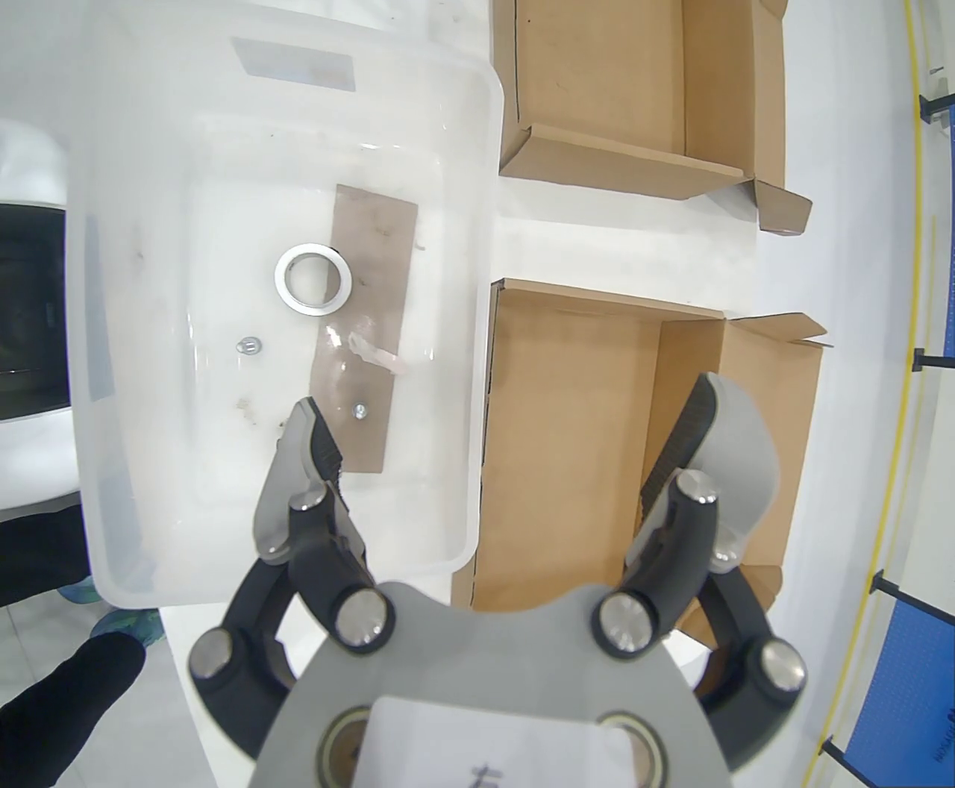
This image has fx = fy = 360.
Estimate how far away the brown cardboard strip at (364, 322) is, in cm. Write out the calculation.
True size ≈ 21.2 cm
Edges: (344, 469), (382, 196)
Size in the image = √((382 − 344)² + (469 − 196)²) = 276 px
Depth = focal length × true size ÷ size in the image = 360 × 21.2 ÷ 276 = 27.7 cm
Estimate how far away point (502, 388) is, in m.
0.314
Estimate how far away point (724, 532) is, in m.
0.080
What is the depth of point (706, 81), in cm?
32.9
